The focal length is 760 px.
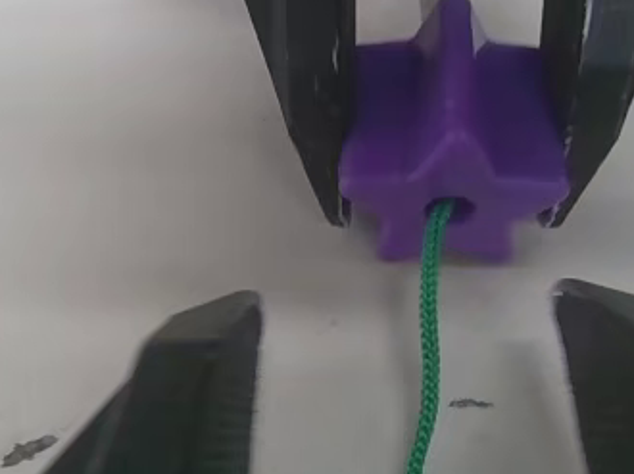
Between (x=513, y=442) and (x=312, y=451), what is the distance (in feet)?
0.090

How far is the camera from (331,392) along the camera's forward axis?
107 mm

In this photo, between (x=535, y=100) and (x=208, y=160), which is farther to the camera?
(x=208, y=160)

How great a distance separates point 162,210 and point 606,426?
0.076 meters

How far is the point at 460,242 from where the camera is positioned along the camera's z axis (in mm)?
112

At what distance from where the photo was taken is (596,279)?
0.116m

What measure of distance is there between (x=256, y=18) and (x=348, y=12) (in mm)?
12

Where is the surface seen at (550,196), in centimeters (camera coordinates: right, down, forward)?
(3.1, -0.5, 10.0)

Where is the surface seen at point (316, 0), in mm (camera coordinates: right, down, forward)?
(0, -31, 99)

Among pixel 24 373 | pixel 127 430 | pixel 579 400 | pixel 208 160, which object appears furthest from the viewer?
pixel 208 160

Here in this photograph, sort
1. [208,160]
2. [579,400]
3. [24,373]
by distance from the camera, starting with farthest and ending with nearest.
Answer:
[208,160], [24,373], [579,400]

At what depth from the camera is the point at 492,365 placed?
109 mm

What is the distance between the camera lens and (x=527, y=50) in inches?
4.38

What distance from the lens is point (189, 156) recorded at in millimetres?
131

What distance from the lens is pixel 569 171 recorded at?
10.5 centimetres

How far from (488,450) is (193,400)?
49mm

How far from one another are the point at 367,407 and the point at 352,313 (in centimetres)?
1.5

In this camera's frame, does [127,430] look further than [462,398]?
No

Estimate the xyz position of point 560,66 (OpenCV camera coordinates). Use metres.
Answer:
(0.034, -0.024, 0.103)

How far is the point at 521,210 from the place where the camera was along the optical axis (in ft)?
0.339

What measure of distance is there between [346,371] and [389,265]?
0.019 meters

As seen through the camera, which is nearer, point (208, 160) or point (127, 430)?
point (127, 430)

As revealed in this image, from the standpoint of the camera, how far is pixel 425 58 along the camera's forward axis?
108mm
